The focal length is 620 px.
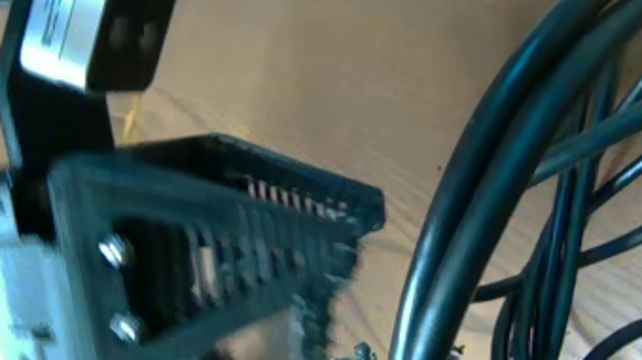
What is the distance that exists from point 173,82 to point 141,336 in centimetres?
71.8

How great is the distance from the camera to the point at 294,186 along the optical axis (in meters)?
0.241

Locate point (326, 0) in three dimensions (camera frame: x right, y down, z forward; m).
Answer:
(0.007, -0.161, 0.557)

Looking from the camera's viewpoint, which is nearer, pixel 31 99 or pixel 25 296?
pixel 25 296

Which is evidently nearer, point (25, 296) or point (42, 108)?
point (25, 296)

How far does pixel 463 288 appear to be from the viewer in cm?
7.8

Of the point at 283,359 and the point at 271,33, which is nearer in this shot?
the point at 283,359

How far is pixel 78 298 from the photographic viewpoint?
0.165 m

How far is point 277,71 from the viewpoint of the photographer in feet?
2.001

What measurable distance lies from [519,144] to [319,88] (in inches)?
18.46

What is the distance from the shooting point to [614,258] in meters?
0.290

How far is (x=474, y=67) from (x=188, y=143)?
0.216 metres

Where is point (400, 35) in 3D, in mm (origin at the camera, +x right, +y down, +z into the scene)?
(61, -108, 459)

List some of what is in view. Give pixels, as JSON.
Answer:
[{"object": "cables", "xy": [633, 137]}]

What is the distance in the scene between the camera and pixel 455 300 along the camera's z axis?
0.078 meters

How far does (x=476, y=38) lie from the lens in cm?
39.4

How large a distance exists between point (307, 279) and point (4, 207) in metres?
0.085

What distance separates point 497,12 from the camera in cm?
38.2
